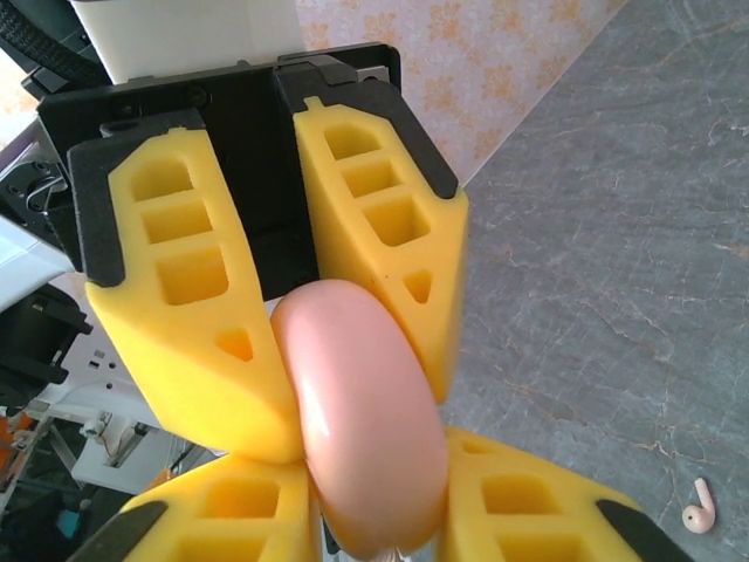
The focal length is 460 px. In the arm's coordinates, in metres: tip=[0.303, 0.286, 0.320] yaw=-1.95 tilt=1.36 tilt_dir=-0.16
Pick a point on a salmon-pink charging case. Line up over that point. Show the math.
Salmon-pink charging case: at (363, 410)
Going straight down, the gripper lands at: (381, 449)
Gap right in the image ≈ 0.022 m (measured in the arm's xy plane; from this camera angle, the point appears left of the landing spot)
Gap up in the image ≈ -0.011 m (measured in the arm's xy plane; from this camera angle, the point appears above the landing spot)
Image right, in the arm's axes = (cos(yaw), sin(yaw)) = (cos(-1.95), sin(-1.95)) = (-0.370, -0.929)
Image up, in the arm's axes = (-sin(yaw), cos(yaw)) = (0.929, -0.370)
Move = gap right · image right + gap up · image up = 0.022 · (-0.370, -0.929) + (-0.011) · (0.929, -0.370) = (-0.018, -0.016) m
New position = tip + move = (0.303, 0.286) + (-0.018, -0.016) = (0.285, 0.270) m
Distance to move = √((-0.018)² + (-0.016)²) = 0.024 m
Lined up before moving (within 0.02 m)? 0.024 ≥ 0.02, so no
